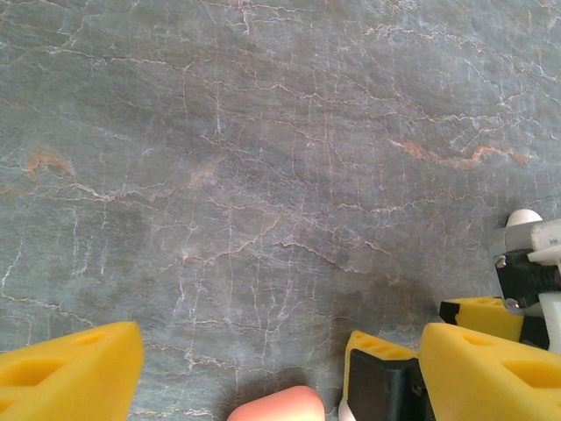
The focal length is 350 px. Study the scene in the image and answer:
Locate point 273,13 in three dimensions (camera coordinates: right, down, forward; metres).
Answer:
(-0.002, -0.127, 0.219)

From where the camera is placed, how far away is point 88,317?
167 mm

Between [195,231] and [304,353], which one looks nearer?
[195,231]

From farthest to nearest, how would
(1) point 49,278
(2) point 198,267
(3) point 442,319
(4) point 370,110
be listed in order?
1. (3) point 442,319
2. (4) point 370,110
3. (2) point 198,267
4. (1) point 49,278

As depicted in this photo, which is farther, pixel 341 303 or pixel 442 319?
pixel 442 319

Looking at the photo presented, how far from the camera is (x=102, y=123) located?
0.571ft

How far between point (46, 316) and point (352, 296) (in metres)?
0.18

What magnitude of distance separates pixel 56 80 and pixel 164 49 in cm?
5.7

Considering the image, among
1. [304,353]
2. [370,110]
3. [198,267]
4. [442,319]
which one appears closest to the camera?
[198,267]

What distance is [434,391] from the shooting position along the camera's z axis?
0.08m

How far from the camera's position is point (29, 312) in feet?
0.51

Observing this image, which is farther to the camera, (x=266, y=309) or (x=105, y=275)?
(x=266, y=309)

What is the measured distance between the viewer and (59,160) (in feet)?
0.54

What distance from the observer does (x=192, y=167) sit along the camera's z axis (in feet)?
0.63

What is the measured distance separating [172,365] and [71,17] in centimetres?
18.5

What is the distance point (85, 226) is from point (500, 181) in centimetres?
33.1

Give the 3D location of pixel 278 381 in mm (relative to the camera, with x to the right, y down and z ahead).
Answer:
(1, 103, 207)

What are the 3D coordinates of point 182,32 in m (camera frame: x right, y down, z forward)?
(-0.053, -0.101, 0.194)

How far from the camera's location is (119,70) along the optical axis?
0.18 metres

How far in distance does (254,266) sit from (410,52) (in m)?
0.21

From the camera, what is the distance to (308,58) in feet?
0.75

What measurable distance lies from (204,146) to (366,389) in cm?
15.9

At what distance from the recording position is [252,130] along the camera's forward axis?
20.9cm
